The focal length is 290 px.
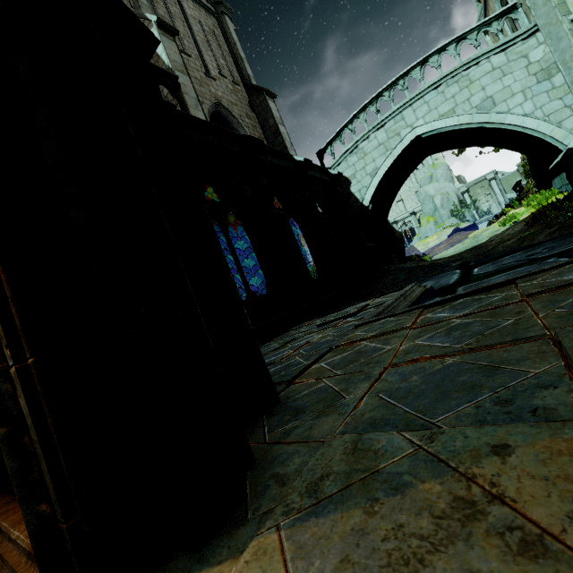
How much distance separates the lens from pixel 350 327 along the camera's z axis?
13.1 feet

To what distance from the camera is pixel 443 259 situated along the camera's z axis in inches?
469

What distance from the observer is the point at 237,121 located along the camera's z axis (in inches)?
591

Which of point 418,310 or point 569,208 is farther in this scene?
point 569,208

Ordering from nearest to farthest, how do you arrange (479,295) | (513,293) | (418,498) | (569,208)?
(418,498)
(513,293)
(479,295)
(569,208)

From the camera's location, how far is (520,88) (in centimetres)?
1039

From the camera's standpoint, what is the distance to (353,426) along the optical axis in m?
1.21

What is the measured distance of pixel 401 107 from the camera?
1252 cm

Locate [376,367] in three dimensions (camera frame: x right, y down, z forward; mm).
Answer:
(599, 539, 1907)

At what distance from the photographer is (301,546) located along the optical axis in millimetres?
681

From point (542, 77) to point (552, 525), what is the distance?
14.9 m

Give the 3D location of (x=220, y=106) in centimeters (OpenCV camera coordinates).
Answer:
(-331, -903, 1441)

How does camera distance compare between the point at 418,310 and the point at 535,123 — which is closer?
the point at 418,310

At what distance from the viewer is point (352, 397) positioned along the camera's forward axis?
1.54m

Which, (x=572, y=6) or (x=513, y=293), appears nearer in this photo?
(x=513, y=293)

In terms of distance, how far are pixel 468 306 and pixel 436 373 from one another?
1.31 m

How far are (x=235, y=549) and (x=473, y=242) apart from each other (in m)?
17.1

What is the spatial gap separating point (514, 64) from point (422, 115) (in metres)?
3.17

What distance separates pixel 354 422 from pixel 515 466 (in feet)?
2.13

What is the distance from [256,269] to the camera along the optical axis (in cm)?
2103

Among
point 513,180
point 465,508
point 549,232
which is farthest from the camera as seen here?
point 513,180

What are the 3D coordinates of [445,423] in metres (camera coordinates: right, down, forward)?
(0.54, 0.47, 0.97)

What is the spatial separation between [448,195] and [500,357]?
4900 centimetres
